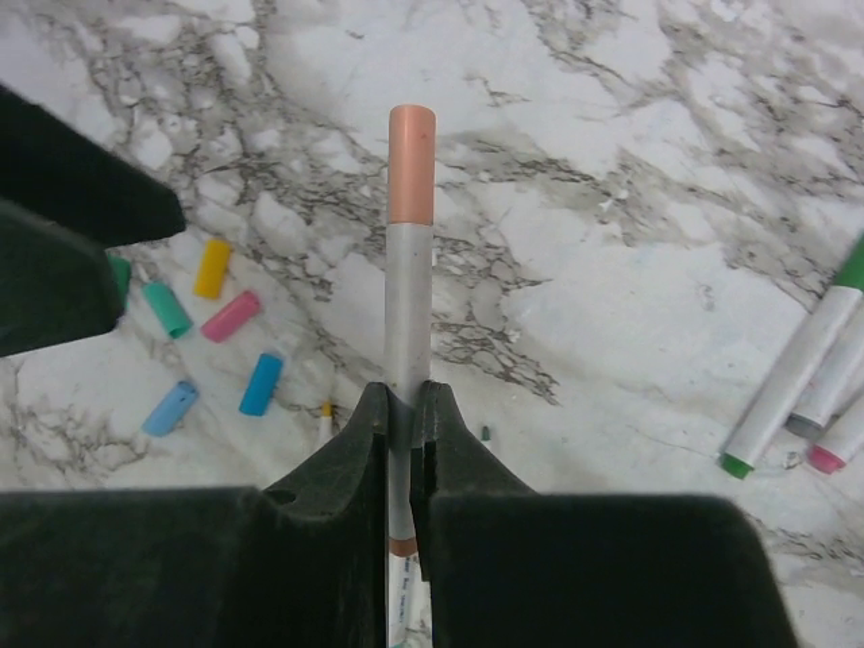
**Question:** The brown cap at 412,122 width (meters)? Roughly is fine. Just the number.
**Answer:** 0.01

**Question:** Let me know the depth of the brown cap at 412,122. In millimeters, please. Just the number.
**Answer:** 136

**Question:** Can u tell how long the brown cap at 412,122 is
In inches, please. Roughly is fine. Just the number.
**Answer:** 1

